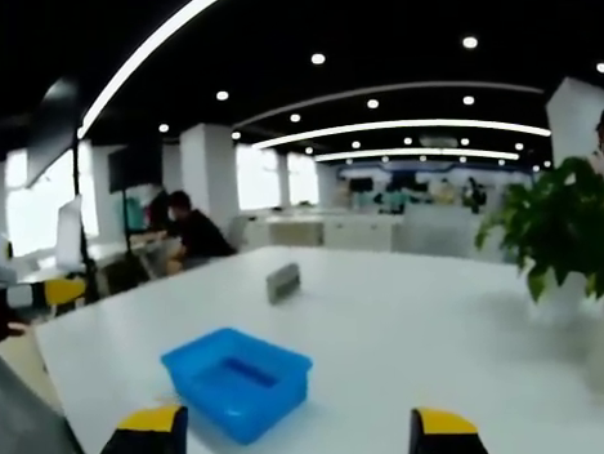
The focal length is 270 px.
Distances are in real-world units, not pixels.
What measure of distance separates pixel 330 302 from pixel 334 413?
352 millimetres

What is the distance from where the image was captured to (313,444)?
209mm

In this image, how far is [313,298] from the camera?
2.099ft

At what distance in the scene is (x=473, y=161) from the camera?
4.615 metres

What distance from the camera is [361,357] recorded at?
0.370 m

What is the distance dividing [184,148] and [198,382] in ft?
14.218

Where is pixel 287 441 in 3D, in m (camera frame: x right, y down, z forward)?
(-0.014, 0.215, 0.214)

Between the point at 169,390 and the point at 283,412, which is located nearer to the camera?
the point at 283,412

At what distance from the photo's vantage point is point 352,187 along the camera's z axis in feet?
18.525

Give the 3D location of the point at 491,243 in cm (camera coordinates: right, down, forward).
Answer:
(145.2, 5.7, 173.7)

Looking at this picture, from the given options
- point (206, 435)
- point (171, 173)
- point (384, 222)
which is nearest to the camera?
point (206, 435)

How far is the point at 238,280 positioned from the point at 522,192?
2.617 ft

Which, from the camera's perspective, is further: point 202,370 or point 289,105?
point 289,105

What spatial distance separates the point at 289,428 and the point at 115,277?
269.9 cm

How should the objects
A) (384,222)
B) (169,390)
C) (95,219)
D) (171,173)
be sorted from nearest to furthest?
(169,390) → (384,222) → (95,219) → (171,173)

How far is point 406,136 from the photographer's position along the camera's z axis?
17.156ft

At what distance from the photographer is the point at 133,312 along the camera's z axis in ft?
1.906

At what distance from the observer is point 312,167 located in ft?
19.425

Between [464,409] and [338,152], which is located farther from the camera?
[338,152]

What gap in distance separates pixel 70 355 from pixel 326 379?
0.502m

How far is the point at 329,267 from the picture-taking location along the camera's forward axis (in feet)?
3.011

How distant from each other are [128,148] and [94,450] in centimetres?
202.2

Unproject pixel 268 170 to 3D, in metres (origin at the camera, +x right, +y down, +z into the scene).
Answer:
(-0.737, -1.270, 6.022)
